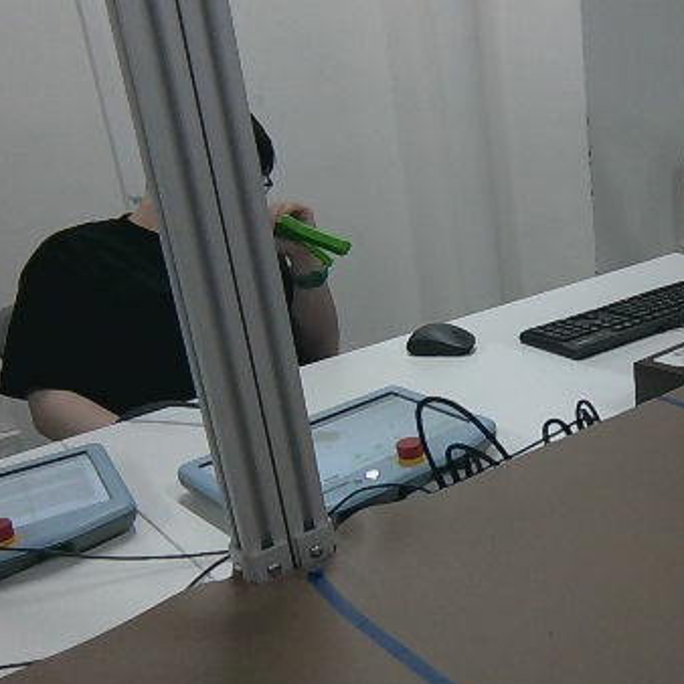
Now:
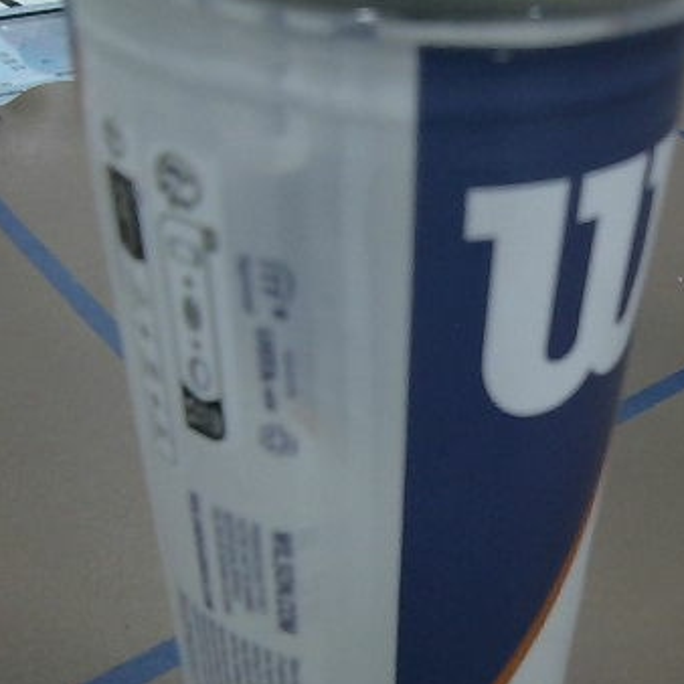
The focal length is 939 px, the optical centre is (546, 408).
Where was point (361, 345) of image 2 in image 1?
out of view
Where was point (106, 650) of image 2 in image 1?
out of view
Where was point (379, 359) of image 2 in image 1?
out of view
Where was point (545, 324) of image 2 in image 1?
out of view
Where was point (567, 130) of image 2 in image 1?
out of view
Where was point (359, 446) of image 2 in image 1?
out of view
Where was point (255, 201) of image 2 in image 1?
out of view
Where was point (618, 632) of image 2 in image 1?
out of view
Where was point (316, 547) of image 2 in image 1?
out of view
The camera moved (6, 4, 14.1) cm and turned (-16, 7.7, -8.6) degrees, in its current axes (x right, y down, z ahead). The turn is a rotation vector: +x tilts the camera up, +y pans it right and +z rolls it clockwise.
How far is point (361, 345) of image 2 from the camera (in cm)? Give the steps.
In image 1: out of view, so can't triangulate
Estimated depth ≈ 10.0 cm
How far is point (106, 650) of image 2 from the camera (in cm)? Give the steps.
In image 1: out of view, so can't triangulate
Estimated depth ≈ 26.9 cm
